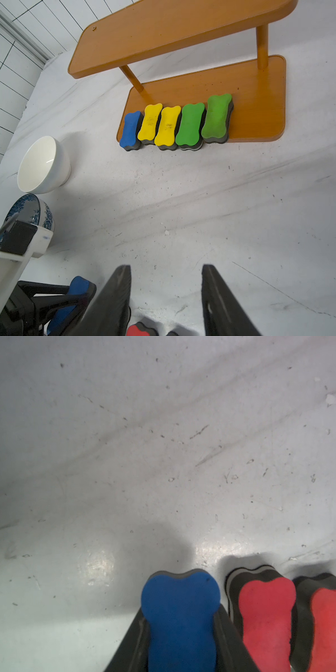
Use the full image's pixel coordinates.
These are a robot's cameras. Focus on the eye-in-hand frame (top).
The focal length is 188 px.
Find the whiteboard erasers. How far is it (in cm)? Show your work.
Position in the image: (189, 125)
Opposite edges: (187, 149), (193, 104)
Span in pixels = sqrt((193 - 187)**2 + (149 - 104)**2) = 45 px
Real span ~ 7.3 cm
Depth = focal length * real span / span in pixels = 188 * 7.3 / 45 = 30.5 cm
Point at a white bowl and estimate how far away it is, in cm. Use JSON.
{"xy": [41, 166], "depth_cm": 43.1}
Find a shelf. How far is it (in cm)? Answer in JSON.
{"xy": [258, 96], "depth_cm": 28.4}
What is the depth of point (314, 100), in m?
0.26
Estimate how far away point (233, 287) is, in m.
0.22
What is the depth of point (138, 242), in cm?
29.7
